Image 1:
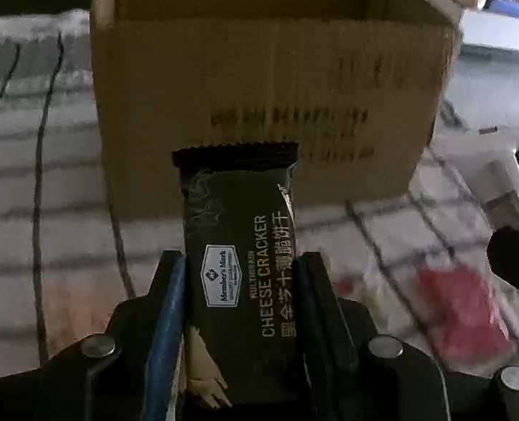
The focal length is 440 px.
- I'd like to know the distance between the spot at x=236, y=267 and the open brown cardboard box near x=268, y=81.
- 15.7 cm or so.
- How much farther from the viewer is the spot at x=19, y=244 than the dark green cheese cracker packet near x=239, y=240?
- 16.6 cm.
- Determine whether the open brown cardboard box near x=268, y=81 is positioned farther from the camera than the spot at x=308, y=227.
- no
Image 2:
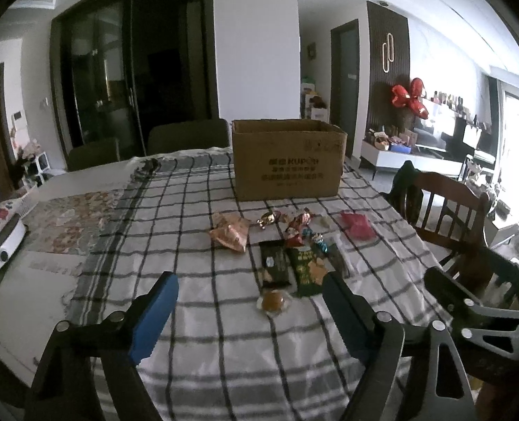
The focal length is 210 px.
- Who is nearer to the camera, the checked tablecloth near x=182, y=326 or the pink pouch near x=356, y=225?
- Looks like the checked tablecloth.
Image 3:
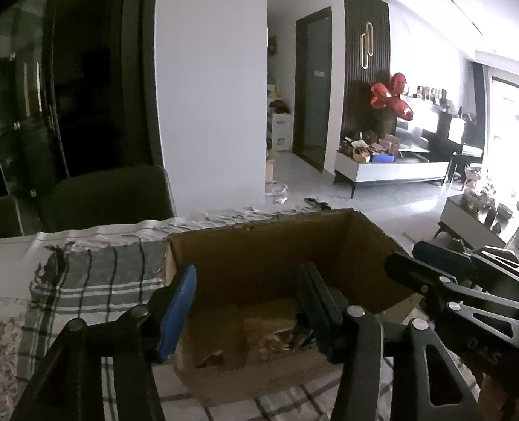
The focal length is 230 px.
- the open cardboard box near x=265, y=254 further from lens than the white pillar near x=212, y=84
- no
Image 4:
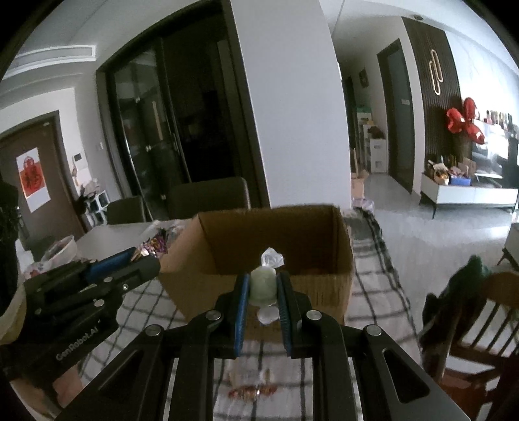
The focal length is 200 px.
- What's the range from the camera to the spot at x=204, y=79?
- Close to 125.7 cm.
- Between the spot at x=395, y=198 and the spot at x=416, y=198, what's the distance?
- Roughly 30.2 cm in a straight line.
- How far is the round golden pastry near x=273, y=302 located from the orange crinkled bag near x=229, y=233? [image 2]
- Around 13.0 cm, point to point.
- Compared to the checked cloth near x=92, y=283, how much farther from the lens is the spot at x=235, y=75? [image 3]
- 74.8 cm, approximately.
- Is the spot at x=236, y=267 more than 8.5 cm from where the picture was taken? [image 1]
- yes
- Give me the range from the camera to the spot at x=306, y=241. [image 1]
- Around 32.1 cm.
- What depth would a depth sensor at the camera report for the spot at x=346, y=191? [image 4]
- It's roughly 132.6 cm from the lens.
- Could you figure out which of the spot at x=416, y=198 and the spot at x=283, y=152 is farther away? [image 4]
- I'd go with the spot at x=416, y=198.
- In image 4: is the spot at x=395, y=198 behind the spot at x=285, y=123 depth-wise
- yes
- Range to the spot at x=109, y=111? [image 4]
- Close to 137.6 cm.
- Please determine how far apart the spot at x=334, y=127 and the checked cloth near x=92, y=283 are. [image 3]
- Looks like 258.4 cm.
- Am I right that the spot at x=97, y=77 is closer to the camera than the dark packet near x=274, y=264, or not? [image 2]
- no
